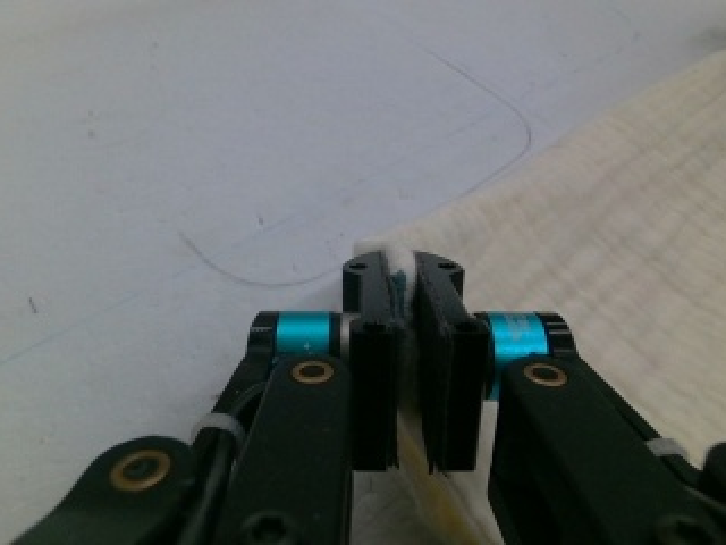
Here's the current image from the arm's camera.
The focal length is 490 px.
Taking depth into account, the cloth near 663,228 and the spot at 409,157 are 3.6 in apart.
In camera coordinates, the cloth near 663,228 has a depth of 6.9 in.
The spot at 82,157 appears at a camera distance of 6.3 in.
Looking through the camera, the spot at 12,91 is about 6.9 in away.
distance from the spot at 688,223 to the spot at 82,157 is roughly 8.3 in
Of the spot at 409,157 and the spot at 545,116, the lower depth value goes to the spot at 409,157.
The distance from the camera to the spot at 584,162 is 7.5 in.
